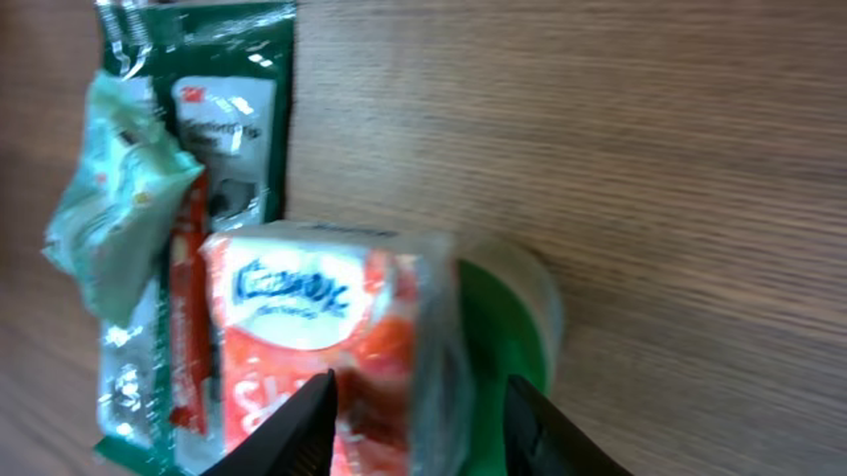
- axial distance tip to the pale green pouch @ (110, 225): 0.113 m
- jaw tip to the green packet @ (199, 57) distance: 0.223 m
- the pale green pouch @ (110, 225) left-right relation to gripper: left
